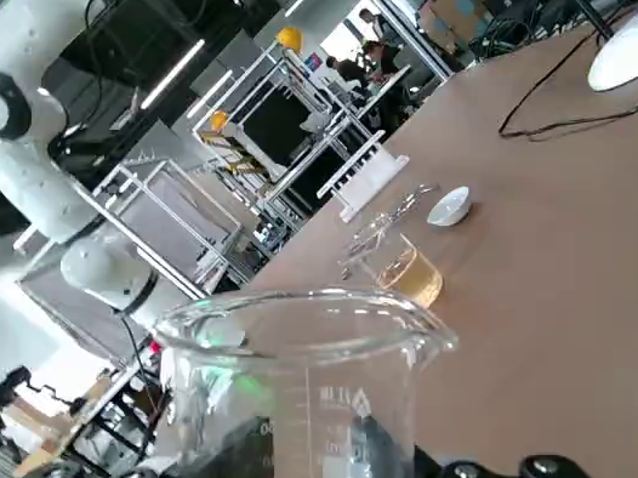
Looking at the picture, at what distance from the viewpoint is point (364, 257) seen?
500mm

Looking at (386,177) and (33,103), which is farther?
(386,177)

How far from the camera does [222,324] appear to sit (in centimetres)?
15.1

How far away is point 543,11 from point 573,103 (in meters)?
0.628

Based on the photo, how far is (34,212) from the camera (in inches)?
37.72

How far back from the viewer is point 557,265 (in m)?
0.385

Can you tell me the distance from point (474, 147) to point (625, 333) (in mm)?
569

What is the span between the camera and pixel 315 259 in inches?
44.06

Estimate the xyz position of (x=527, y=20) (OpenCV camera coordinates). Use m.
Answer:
(0.507, -0.533, 1.125)

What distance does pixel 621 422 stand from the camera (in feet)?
0.786

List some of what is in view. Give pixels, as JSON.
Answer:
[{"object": "empty clear glass beaker", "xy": [307, 385]}]

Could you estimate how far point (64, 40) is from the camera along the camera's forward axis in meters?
0.968

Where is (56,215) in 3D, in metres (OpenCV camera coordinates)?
(-0.527, -0.047, 0.970)

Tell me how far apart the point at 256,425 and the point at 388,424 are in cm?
3.3

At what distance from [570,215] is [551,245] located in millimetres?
39

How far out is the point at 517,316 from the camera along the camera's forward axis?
0.377 meters

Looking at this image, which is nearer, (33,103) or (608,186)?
(608,186)

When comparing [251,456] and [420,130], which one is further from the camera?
[420,130]
